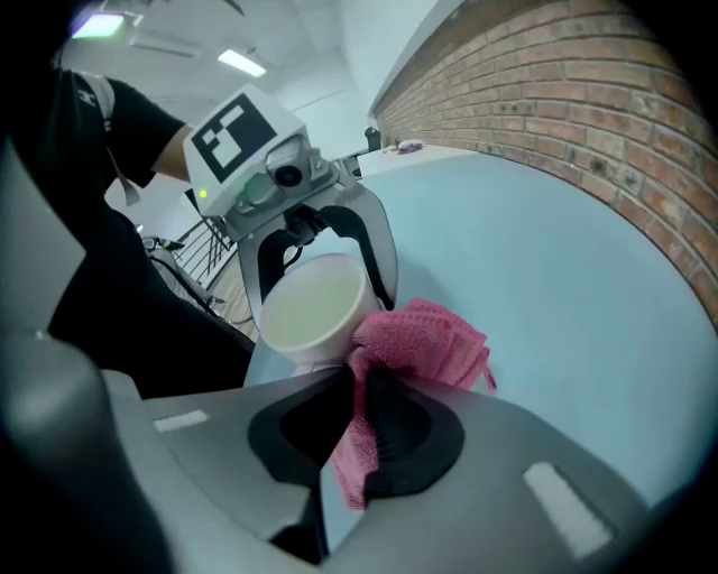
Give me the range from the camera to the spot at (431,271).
209 millimeters
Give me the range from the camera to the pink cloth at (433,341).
93 millimeters
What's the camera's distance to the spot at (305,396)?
60 millimeters
